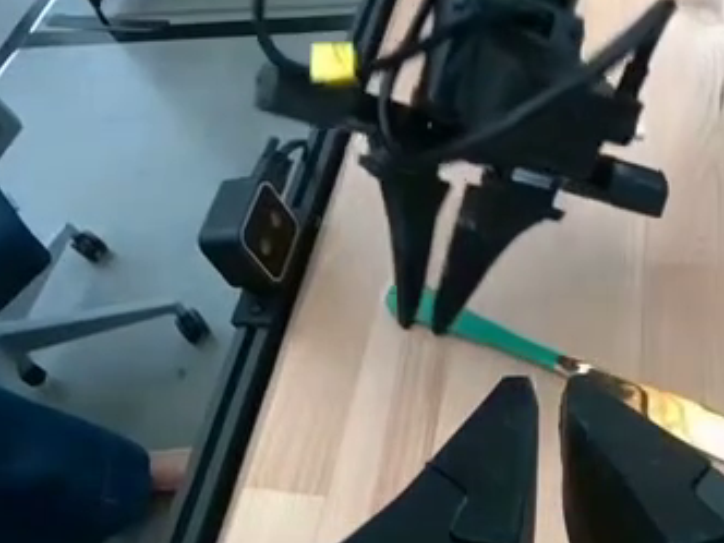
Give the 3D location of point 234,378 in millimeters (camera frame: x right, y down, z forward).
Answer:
(-65, 56, 389)

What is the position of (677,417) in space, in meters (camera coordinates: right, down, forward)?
(0.143, 0.066, 0.305)

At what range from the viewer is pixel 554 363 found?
338 millimetres

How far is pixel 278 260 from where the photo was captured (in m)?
0.399

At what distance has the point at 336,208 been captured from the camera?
0.443 metres

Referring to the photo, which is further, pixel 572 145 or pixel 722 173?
pixel 722 173

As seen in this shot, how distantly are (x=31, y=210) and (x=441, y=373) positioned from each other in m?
1.805

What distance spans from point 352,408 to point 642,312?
0.153 meters

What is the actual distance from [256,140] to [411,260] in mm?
1586

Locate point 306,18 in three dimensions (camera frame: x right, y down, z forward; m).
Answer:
(-0.148, -0.709, 2.072)

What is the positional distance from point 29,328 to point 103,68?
3.489ft

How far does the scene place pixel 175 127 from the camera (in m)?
1.970

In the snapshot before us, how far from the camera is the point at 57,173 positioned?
1.993 metres

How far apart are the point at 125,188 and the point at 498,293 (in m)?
1.652

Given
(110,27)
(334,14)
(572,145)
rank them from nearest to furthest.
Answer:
1. (572,145)
2. (334,14)
3. (110,27)

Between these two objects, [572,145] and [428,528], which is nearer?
[428,528]

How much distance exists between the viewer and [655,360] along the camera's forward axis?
0.324 meters

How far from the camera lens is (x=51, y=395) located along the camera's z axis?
154.6 cm

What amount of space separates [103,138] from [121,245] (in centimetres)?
41.6

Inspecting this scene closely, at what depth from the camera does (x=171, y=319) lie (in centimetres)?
156.0

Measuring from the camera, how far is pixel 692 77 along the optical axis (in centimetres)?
41.6

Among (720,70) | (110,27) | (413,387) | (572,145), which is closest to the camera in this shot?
(572,145)

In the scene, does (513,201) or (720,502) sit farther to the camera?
(513,201)
